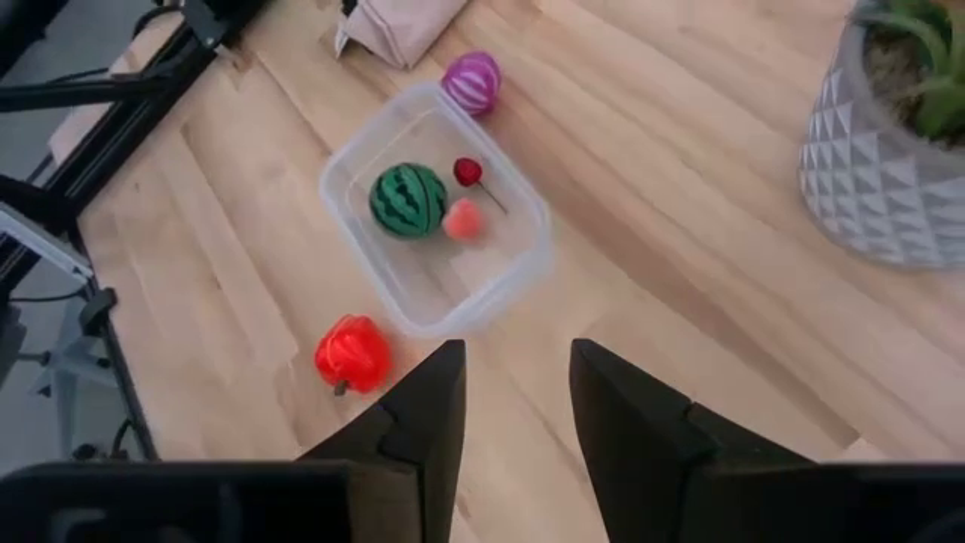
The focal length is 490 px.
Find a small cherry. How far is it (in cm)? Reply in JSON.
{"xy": [469, 174], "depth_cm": 40.4}
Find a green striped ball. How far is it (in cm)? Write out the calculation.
Position in the image: (409, 199)
Opposite edges: (370, 201), (445, 201)
Span in pixels = 445 - 370 = 75 px
True span ≈ 5.8 cm
Depth = focal length · true span / span in pixels = 490 · 5.8 / 75 = 37.9 cm
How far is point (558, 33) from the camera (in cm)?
42.4
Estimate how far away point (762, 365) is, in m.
0.302
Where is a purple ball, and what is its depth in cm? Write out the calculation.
Position in the image: (475, 82)
Opposite edges: (454, 59), (497, 102)
Span in pixels = √((497 - 454)² + (102 - 59)²) = 61 px
True span ≈ 4.9 cm
Depth = focal length · true span / span in pixels = 490 · 4.9 / 61 = 39.4 cm
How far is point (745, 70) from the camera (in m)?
0.354
